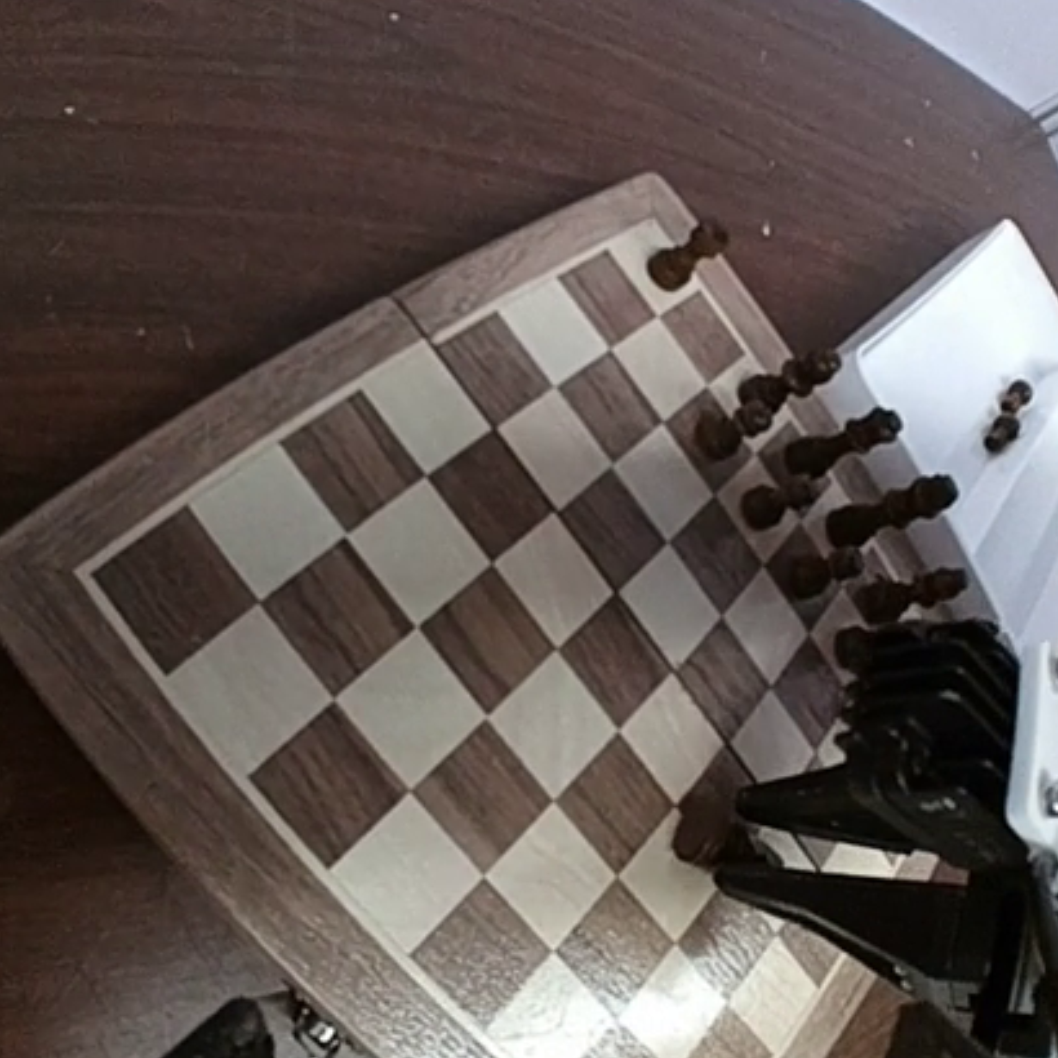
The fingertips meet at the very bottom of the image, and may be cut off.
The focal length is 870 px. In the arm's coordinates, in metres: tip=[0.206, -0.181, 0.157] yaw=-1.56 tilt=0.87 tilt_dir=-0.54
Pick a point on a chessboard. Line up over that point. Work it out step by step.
Chessboard: pixel (409, 630)
Where the gripper would land: (315, 944)
Gap right in the picture ≈ 0.021 m
Gap up in the picture ≈ 0.082 m
Picture right, in the arm's axes = (cos(yaw), sin(yaw)) = (cos(-1.56), sin(-1.56)) = (0.011, -1.000)
Picture up, in the arm's axes = (-sin(yaw), cos(yaw)) = (1.000, 0.011)
Move = gap right * picture right + gap up * picture up = 0.021 * (0.011, -1.000) + 0.082 * (1.000, 0.011) = (0.082, -0.020) m
New position = tip + move = (0.206, -0.181) + (0.082, -0.020) = (0.288, -0.201) m
Distance to move = sqrt(0.082^2 + (-0.020)^2) = 0.084 m
Already lined up (within 0.02 m)? 0.084 >= 0.02, so no
